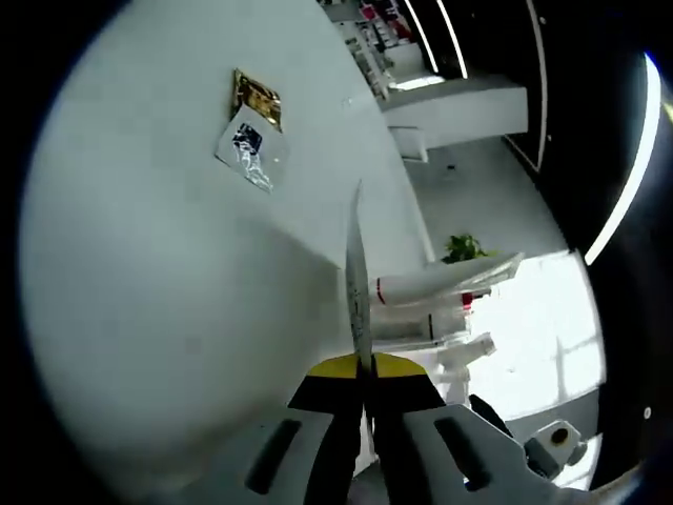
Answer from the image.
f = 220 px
Question: distance camera the small sachet located at (253, 146)
Give it in centimetres. Digits only.
Answer: 14.1

Question: Does the camera see the point at (176, 205) at a greater distance than the point at (225, 246)? True or false?
Answer: False

Question: Is the point at (512, 114) farther from the camera than the point at (186, 374)? True or false?
Answer: True

